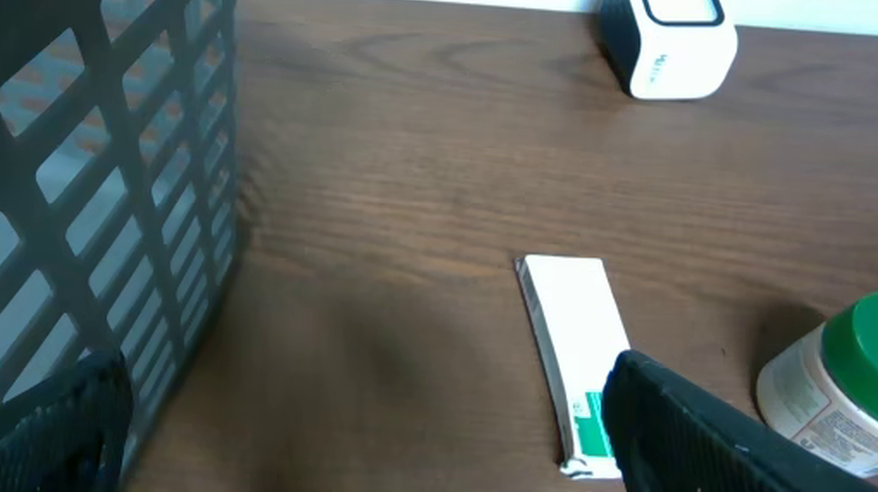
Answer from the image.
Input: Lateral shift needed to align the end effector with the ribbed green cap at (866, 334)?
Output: Right: 23.3 cm
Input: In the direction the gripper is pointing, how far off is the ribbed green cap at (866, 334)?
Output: 12.9 cm
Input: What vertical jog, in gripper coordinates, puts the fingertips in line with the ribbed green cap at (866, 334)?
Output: Down: 10.3 cm
